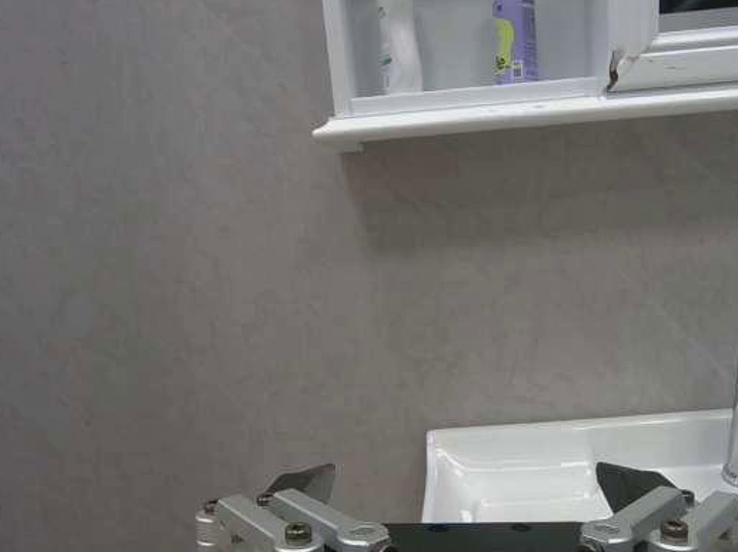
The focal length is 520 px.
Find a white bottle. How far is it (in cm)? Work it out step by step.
Pixel: (401, 67)
Opposite edges: (382, 45), (416, 43)
Size in pixels = √((416 - 382)² + (45 - 43)²) = 34 px
Real size ≈ 3.6 cm
Depth = focal length · real size / size in pixels = 520 · 3.6 / 34 = 55.1 cm
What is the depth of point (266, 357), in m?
0.676
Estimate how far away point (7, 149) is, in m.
0.618
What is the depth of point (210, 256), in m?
0.644
